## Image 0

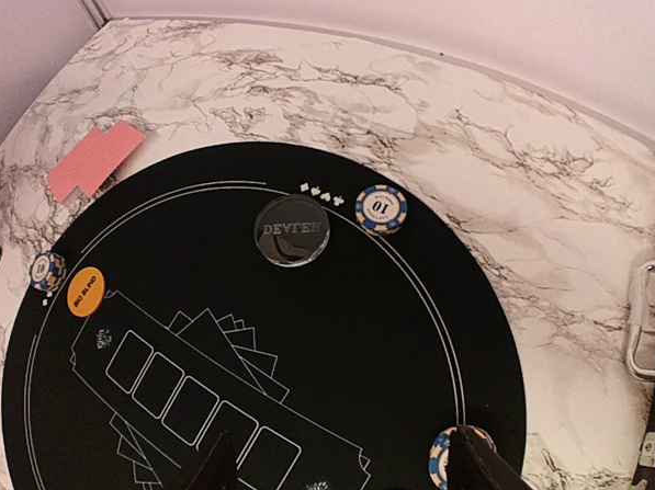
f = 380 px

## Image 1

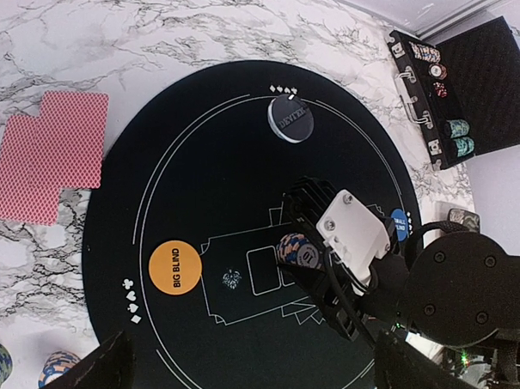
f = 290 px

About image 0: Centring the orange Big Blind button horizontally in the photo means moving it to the right.
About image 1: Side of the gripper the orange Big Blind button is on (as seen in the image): left
